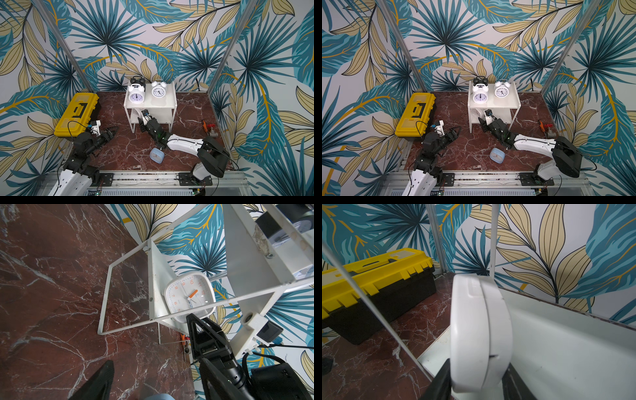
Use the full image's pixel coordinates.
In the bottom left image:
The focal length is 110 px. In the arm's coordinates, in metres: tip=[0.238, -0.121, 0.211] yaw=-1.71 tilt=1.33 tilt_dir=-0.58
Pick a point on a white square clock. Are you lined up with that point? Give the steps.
White square clock: pixel (189, 296)
Going straight down, the gripper lands at: (50, 372)
Error right in the picture ≈ 0.101 m
Error up in the picture ≈ 0.125 m
Picture right, in the arm's axes = (cos(yaw), sin(yaw)) = (cos(-1.71), sin(-1.71)) = (-0.139, -0.990)
Picture up, in the arm's axes = (-sin(yaw), cos(yaw)) = (0.990, -0.139)
Move = error right × picture right + error up × picture up = 0.101 × (-0.139, -0.990) + 0.125 × (0.990, -0.139) = (0.110, -0.117) m
New position = tip + move = (0.238, -0.121) + (0.110, -0.117) = (0.348, -0.238) m
Length of the move = √(0.110² + (-0.117)²) = 0.161 m
Lined up (within 0.02 m)? 0.161 ≥ 0.02, so no
